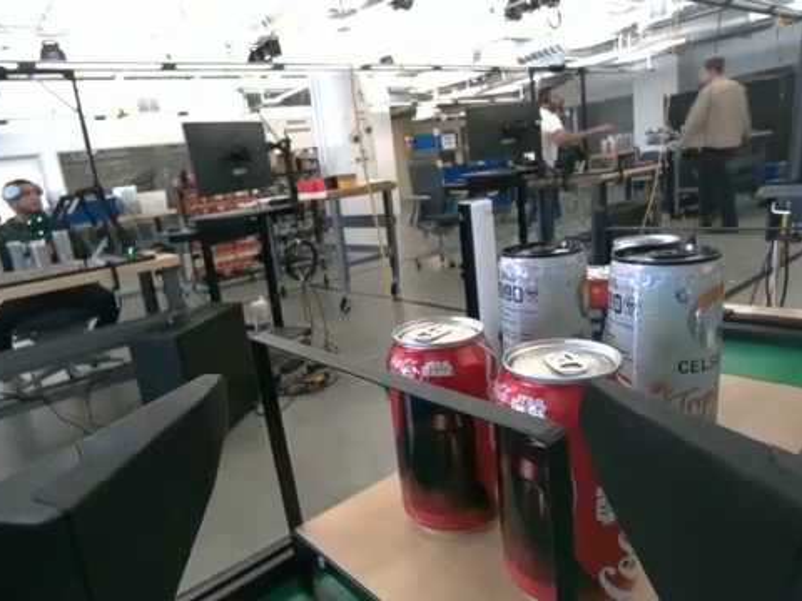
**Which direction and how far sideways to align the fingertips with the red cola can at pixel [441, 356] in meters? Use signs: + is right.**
0.037

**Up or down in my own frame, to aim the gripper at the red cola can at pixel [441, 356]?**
down

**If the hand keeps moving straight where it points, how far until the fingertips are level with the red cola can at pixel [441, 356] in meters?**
0.176

